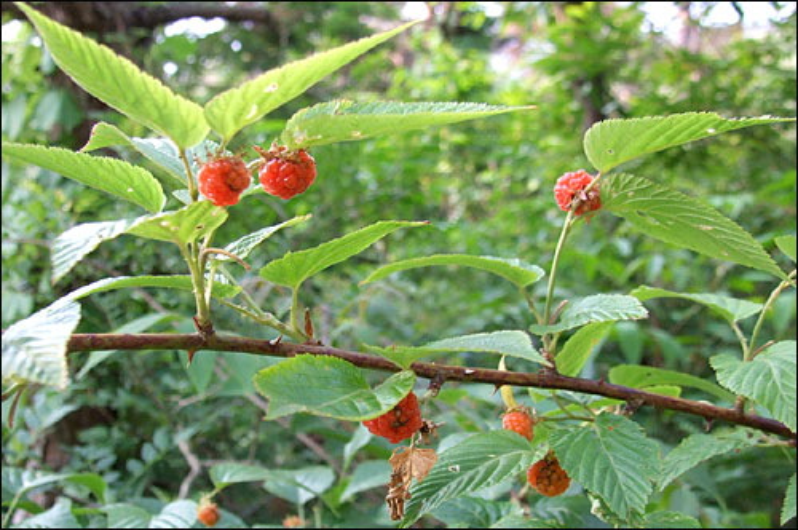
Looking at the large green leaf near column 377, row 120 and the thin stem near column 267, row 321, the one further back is the thin stem.
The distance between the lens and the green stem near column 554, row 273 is 28 centimetres.
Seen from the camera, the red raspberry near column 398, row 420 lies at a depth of 25 centimetres.
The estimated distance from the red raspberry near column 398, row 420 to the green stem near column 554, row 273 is 6 centimetres.
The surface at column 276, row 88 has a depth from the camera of 22 centimetres.
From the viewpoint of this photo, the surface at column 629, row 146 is 26 centimetres away.
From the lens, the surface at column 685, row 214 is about 27 centimetres away.
